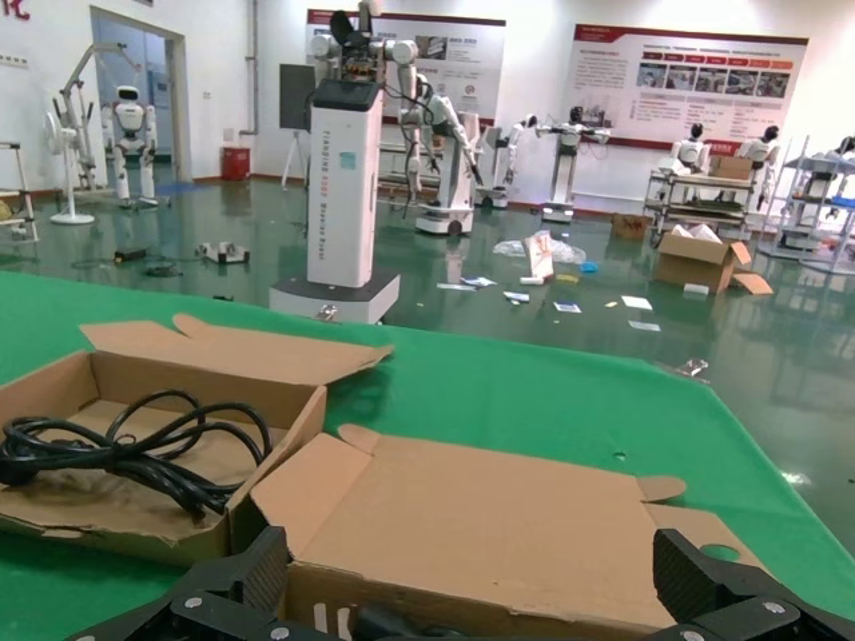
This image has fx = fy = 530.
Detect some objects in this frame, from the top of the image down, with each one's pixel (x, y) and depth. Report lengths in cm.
- red white wall poster: [461, 58]; 672.0 cm
- white humanoid robot: [354, 68]; 246.6 cm
- red white wall poster: [648, 87]; 636.4 cm
- white humanoid robot: [136, 122]; 534.6 cm
- white humanoid robot: [571, 134]; 661.3 cm
- white standing fan: [59, 140]; 476.0 cm
- white humanoid robot: [763, 152]; 562.3 cm
- white humanoid robot: [497, 155]; 688.8 cm
- white humanoid robot: [690, 155]; 589.1 cm
- red box: [235, 160]; 682.1 cm
- white humanoid robot: [452, 211]; 546.8 cm
- metal cart: [665, 211]; 584.2 cm
- metal cart: [23, 217]; 404.7 cm
- clear plastic bag: [561, 253]; 495.0 cm
- open brown cardboard box: [681, 261]; 454.7 cm
- open brown cardboard box: [283, 378]; 51.2 cm
- coiled black cable: [30, 446]; 37.4 cm
- open brown cardboard box: [476, 542]; 34.3 cm

